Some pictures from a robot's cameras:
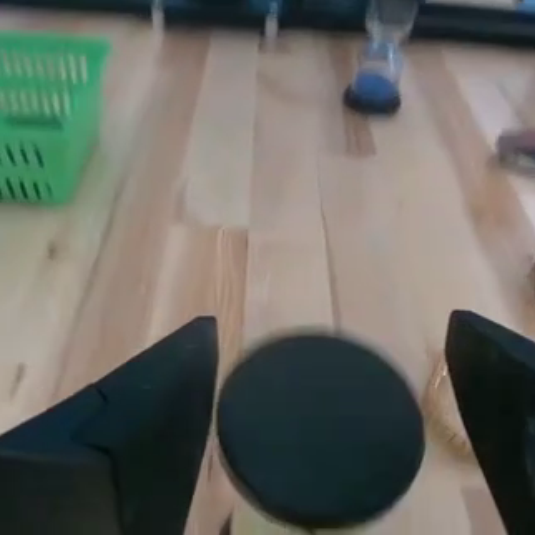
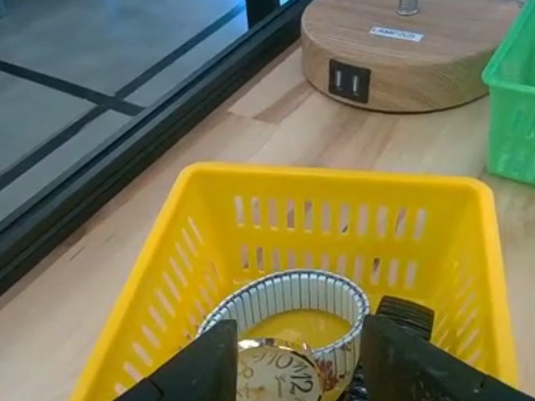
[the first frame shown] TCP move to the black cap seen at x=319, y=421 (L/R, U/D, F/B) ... 3 mm left, 22 mm down, 1 mm forward.
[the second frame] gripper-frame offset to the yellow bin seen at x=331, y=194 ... 15 mm right, 18 mm up, 74 mm forward.
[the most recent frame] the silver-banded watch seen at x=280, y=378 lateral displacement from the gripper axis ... 4 mm left.
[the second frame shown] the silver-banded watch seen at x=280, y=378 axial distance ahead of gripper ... 32 mm.
